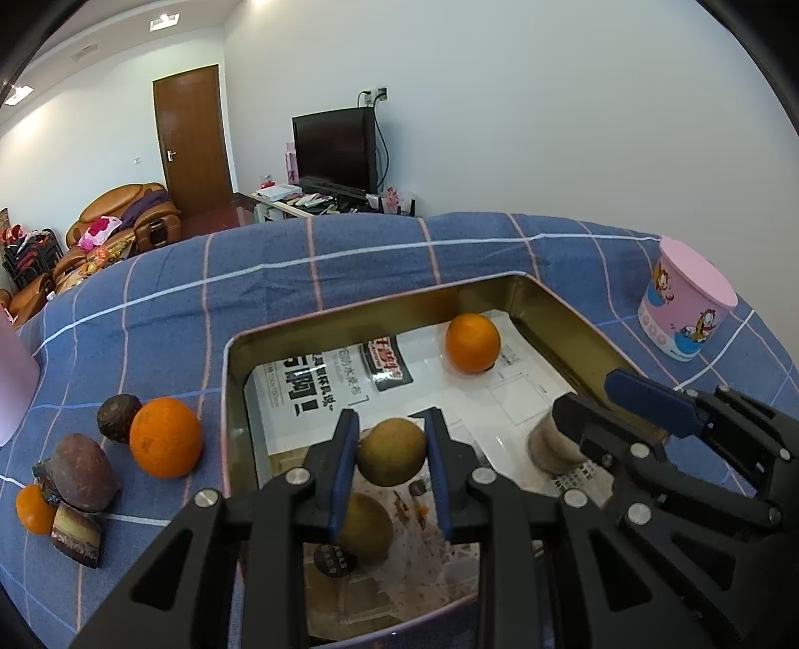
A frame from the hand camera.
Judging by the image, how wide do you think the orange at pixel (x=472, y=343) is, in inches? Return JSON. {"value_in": 1.4}
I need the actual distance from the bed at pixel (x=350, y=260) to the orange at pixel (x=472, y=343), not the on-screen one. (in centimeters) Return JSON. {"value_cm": 10.9}
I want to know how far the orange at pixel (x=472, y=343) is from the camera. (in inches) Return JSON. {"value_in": 6.9}
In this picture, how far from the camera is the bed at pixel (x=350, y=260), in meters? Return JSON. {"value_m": 0.220}
